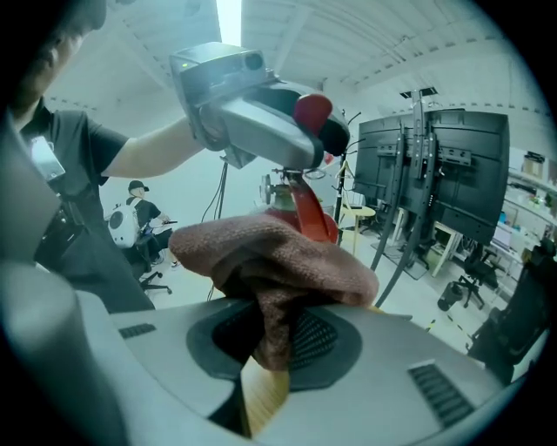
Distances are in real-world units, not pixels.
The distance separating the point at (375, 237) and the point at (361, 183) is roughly 1849 mm.
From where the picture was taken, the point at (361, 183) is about 1098 mm away.
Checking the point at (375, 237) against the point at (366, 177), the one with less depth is the point at (366, 177).
